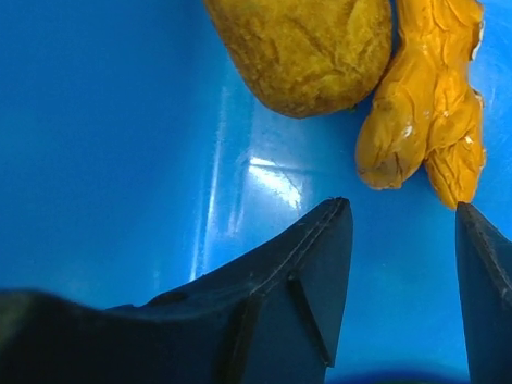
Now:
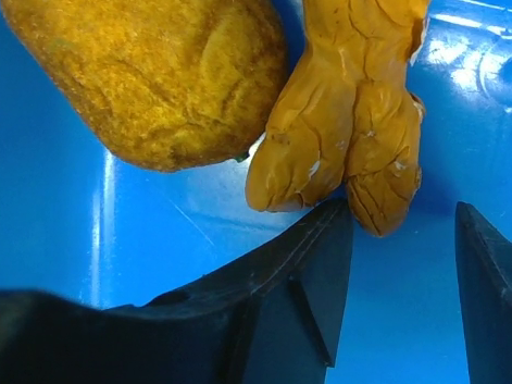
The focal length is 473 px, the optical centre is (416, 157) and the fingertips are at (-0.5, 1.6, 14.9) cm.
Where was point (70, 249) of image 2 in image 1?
[180, 197]
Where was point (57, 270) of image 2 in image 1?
[165, 217]
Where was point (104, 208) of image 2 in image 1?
[215, 157]
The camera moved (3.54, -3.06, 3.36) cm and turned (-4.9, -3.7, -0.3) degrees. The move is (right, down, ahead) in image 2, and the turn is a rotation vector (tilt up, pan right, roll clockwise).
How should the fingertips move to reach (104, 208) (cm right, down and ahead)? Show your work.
In image 1: (215, 157)
Lens distortion: small
Without the rotation = (215, 157) rotated by (4.9, 3.7, 0.3) degrees = (250, 116)
Disparity in x = 250 − 104 = 146 px
Pixels from centre = 250 − 416 = -166 px
Depth = (focal length × move right − pixels from centre × move ahead) ÷ disparity = (473 × 3.54 − (-166) × 3.36) ÷ 146 = (1674.42 − (-557.76)) ÷ 146 = 2232.18 ÷ 146 = 15.3 cm
Right of the camera = (x − centre x) × depth ÷ focal length = (104 − 416) × 15.3 ÷ 473 = -10.1 cm
Down from the camera = (y − centre y) × depth ÷ focal length = (208 − 157) × 15.3 ÷ 473 = 1.6 cm
From the fingertips = (right, down, depth) − fingertips = (-10.1, 1.6, 15.3) − (-0.5, 1.6, 14.9) = (-9.6, 0.0, 0.4) cm
If I closed now, would that point be between the fingertips? no
